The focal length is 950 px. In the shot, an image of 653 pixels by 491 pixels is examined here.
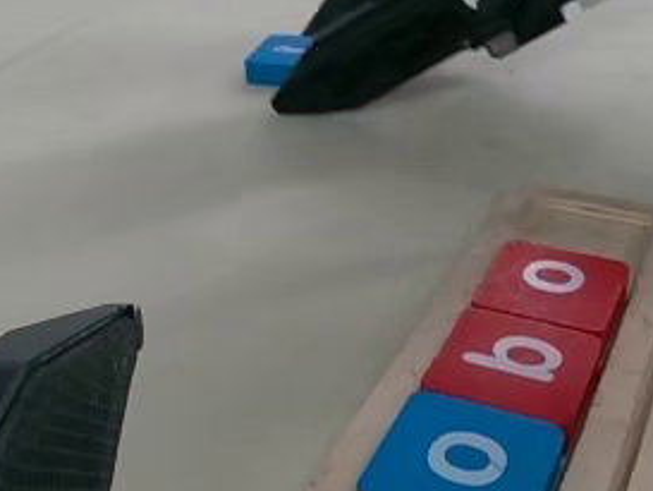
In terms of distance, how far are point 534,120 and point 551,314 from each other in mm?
133

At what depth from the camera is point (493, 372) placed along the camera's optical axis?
0.20 metres

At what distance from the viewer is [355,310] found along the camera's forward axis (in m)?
0.25

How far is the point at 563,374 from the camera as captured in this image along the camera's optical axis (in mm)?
196

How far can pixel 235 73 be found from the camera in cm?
39.1

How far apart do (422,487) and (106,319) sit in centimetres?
9.3

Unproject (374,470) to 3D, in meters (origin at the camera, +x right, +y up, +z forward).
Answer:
(0.009, -0.041, 0.171)

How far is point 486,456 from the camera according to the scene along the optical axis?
6.85 inches

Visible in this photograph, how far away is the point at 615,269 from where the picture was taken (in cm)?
23.1

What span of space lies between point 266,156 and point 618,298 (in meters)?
0.14

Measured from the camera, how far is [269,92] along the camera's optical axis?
37.2 centimetres

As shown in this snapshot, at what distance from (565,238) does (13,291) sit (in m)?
0.15

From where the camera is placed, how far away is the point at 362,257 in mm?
270

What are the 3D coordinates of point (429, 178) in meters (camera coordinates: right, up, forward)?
(0.034, 0.021, 0.306)

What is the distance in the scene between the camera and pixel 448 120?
33.7 cm

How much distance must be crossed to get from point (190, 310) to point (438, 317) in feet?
0.22

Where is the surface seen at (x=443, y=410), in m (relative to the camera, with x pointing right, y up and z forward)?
(0.024, -0.033, 0.187)
